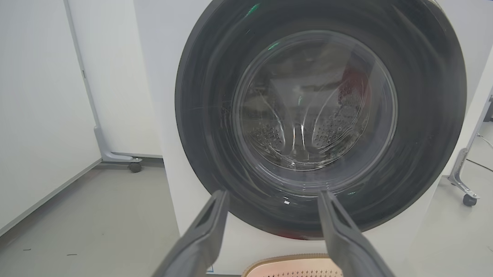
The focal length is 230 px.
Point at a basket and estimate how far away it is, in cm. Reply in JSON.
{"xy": [310, 271], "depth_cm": 52.9}
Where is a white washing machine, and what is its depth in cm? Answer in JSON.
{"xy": [310, 100], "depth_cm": 42.7}
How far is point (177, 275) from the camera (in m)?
0.061
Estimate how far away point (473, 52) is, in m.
0.343
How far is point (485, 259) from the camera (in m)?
0.714
